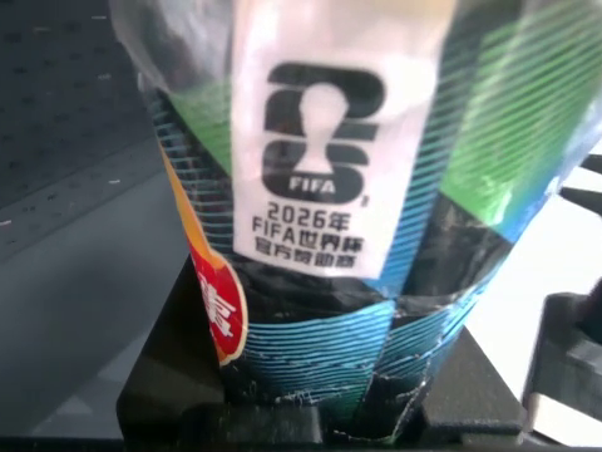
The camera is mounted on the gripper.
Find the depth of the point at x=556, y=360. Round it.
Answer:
53 cm.
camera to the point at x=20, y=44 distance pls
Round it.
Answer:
28 cm.
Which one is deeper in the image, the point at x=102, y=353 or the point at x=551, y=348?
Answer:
The point at x=551, y=348.
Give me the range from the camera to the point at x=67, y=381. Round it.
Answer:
29 cm.
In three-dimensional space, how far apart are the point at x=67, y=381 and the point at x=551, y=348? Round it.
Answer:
55 cm.
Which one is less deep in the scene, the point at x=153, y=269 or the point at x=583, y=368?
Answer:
The point at x=153, y=269.
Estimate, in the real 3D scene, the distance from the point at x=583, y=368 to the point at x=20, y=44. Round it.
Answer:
67 cm.
